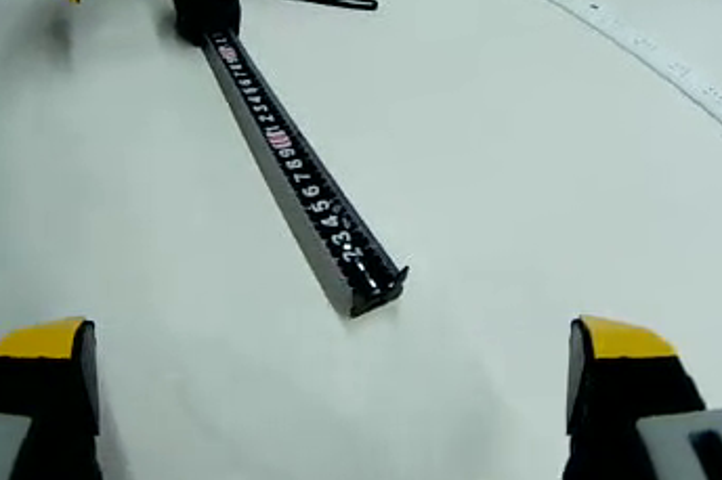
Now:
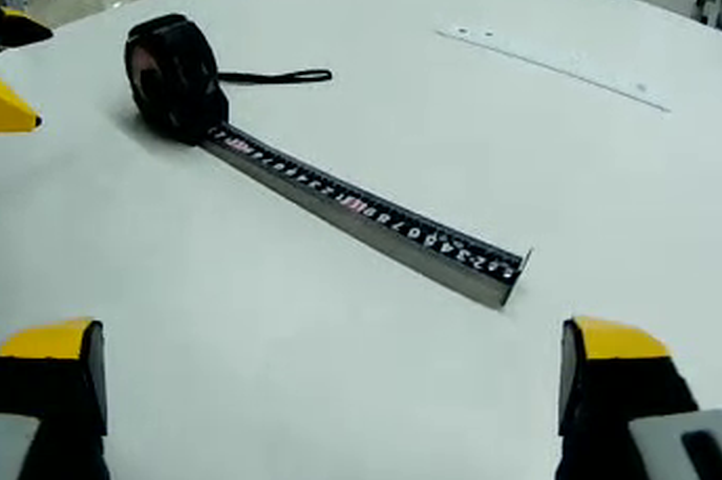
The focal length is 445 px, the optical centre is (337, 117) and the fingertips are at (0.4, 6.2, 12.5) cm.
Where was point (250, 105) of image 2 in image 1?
[280, 20]
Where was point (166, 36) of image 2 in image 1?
out of view
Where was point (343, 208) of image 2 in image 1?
[266, 140]
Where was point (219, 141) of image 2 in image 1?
[217, 46]
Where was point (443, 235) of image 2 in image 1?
[337, 206]
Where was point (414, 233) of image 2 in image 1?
[310, 192]
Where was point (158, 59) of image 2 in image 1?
out of view
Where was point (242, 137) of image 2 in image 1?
[236, 46]
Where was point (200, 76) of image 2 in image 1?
out of view
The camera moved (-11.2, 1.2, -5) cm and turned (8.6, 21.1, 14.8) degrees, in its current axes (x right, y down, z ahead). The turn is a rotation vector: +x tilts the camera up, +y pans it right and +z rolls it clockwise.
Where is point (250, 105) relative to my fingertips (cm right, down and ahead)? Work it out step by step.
Match in image 1: (280, 20)
Lens distortion: small
Corrected for the turn = (280, 20) rotated by (-8.6, -21.1, -14.8) degrees = (83, 123)
Parallax in x = 83 - 250 = -167 px
Pixels from centre = 83 - 337 = -254 px
Depth = (focal length · move right - pixels from centre · move ahead) / parallax = (445 · (-11.2) - (-254) · (-5)) / (-167) = (-4984 - 1270) / (-167) = -6254 / (-167) = 37.4 cm
Right of the camera = (x - centre x) · depth / focal length = (250 - 337) · 37.4 / 445 = -7.3 cm
Down from the camera = (y - centre y) · depth / focal length = (105 - 117) · 37.4 / 445 = -1.0 cm
From the fingertips = (right, down, depth) - fingertips = (-7.3, -1.0, 37.4) - (0.4, 6.2, 12.5) = (-7.7, -7.2, 24.9) cm
Between the fingers? no
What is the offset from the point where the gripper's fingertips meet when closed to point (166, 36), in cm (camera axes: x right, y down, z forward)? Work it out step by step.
Match in image 1: out of view, so can't triangulate
Depth ≈ 29.1 cm
Right of the camera ≈ -11.9 cm
Down from the camera ≈ -5.7 cm
From the fingertips = (right, down, depth) - fingertips = (-11.9, -5.7, 29.1) - (0.4, 6.2, 12.5) = (-12.3, -11.9, 16.6) cm
Between the fingers? no
